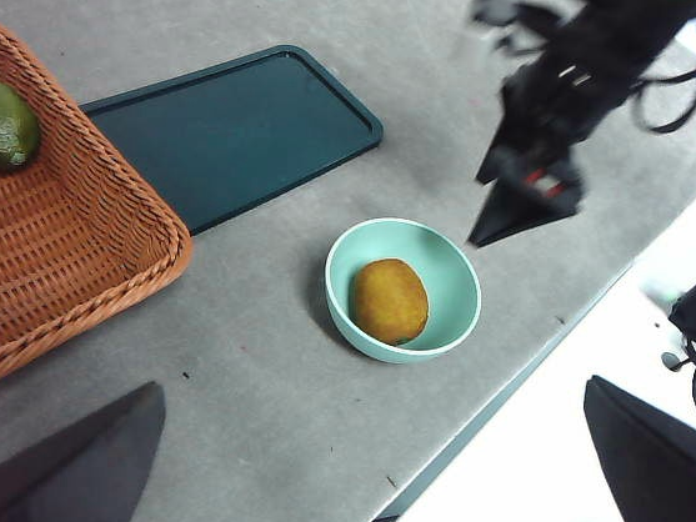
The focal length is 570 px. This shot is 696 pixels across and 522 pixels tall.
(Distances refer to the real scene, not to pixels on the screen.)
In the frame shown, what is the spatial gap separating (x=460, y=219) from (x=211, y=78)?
28.6 centimetres

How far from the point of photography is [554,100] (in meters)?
0.36

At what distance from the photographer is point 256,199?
49.4 cm

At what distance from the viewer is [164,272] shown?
1.217 feet

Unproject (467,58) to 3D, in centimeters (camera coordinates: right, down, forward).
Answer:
(15.3, -25.9, 71.7)

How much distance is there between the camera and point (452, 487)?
1.310 feet

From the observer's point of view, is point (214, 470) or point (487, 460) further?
point (487, 460)

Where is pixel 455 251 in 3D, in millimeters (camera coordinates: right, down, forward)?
(86, -7, 449)

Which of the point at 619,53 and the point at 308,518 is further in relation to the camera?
the point at 308,518

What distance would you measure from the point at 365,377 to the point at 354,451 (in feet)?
0.19

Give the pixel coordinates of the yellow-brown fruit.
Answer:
[389,301]

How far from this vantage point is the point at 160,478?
1.181 ft

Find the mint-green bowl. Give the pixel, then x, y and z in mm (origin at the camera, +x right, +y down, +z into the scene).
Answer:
(457,261), at (88, 1, 448)

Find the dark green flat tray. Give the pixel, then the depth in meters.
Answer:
(233, 130), 0.543 meters

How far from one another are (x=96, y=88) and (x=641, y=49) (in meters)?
0.46

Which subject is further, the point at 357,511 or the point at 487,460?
the point at 487,460

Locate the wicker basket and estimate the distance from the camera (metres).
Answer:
[61, 251], 0.422 metres

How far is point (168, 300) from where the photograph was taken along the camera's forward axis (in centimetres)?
43.0

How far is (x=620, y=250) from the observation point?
57.7 centimetres

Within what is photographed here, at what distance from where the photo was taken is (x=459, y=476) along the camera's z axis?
405 mm

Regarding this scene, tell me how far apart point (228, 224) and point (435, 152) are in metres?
0.24
